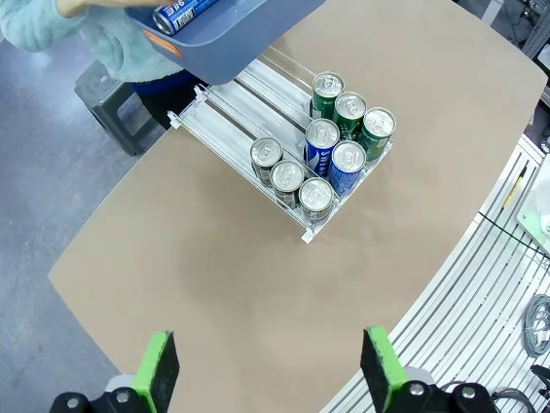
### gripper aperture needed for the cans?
4.1 cm.

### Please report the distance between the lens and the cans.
52.3 cm.

